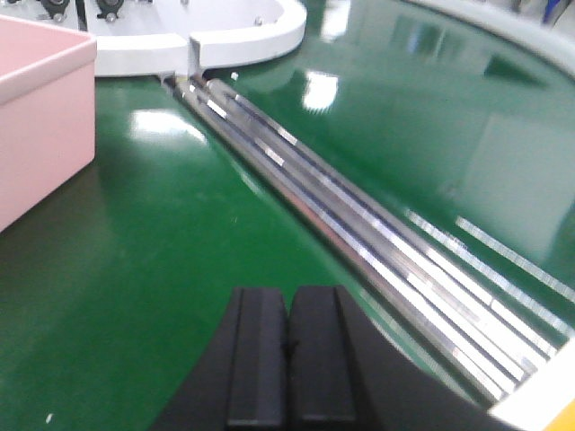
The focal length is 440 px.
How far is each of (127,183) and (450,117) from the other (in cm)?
41.6

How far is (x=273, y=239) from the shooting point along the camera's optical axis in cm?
33.8

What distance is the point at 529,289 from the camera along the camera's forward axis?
0.334 metres

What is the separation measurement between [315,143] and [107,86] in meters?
0.249

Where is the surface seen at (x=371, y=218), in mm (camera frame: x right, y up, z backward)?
(72, -15, -378)

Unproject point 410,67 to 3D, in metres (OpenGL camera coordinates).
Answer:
(0.202, 0.220, -0.734)

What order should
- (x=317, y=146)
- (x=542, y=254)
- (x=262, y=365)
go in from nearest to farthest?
(x=262, y=365), (x=542, y=254), (x=317, y=146)

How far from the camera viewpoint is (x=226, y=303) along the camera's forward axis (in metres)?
0.287

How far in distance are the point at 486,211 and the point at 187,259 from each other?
0.900 feet

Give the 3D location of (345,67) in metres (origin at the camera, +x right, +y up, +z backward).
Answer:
(0.090, 0.205, -0.685)

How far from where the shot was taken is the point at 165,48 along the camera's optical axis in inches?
21.63

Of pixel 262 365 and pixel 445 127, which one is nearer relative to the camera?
pixel 262 365

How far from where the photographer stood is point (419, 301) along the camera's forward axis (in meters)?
0.309

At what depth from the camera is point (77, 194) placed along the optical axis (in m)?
0.352

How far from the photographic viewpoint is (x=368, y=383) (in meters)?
0.073

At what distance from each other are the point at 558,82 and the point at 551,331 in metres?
0.606

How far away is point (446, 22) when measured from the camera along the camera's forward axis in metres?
1.016

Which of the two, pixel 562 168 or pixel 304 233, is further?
pixel 562 168

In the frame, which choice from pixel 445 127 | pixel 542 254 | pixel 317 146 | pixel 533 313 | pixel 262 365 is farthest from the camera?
pixel 445 127

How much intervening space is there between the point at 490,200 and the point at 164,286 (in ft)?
1.019

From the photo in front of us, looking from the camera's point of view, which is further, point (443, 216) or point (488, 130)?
point (488, 130)

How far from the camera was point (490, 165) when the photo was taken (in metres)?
0.484

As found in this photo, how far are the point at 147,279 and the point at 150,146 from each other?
0.172 metres
